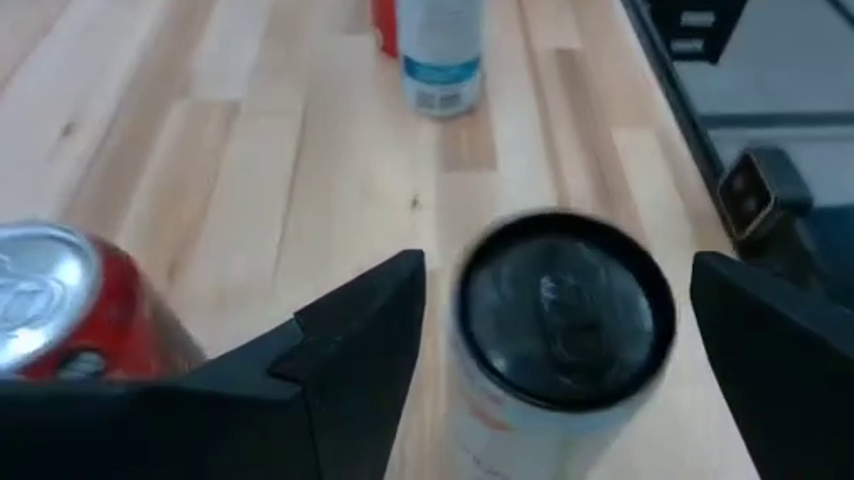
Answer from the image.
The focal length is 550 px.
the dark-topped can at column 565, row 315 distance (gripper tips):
26 mm
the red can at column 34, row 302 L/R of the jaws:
Left
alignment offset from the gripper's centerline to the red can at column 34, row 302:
Left by 144 mm / down by 29 mm
